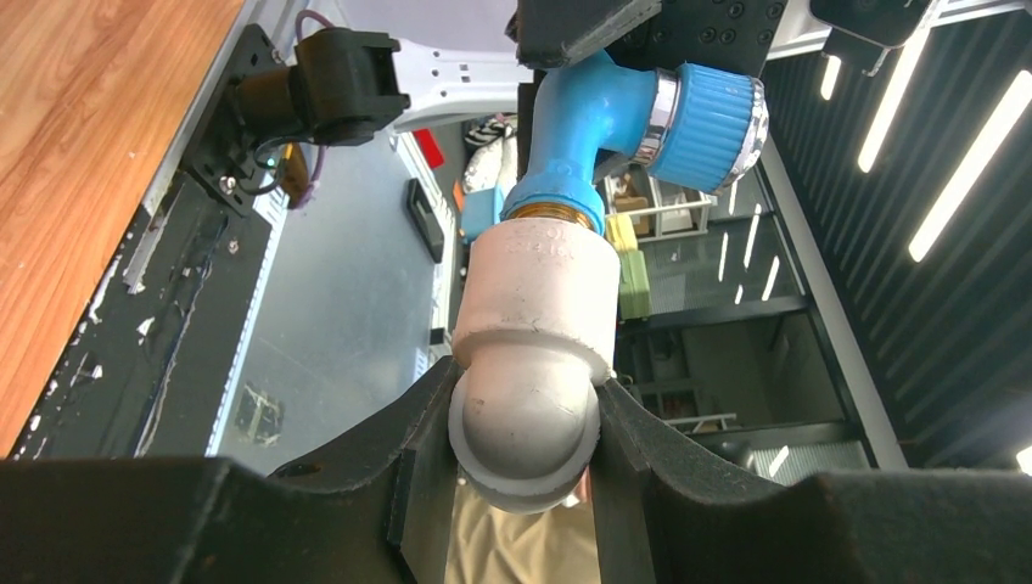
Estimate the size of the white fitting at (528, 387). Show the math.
Real size ≈ 6.4 cm
Opposite edges: (516, 512), (545, 218)
Size in the image = sqrt((545 - 516)^2 + (512 - 218)^2) = 295 px
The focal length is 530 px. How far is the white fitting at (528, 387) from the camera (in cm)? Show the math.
Depth = focal length * real size / size in the image = 530 * 6.4 / 295 = 11.5 cm
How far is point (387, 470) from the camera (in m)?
0.069
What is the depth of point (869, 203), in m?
3.519
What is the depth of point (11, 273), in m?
0.275
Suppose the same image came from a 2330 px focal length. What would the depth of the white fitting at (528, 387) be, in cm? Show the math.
Depth = focal length * real size / size in the image = 2330 * 6.4 / 295 = 50.5 cm
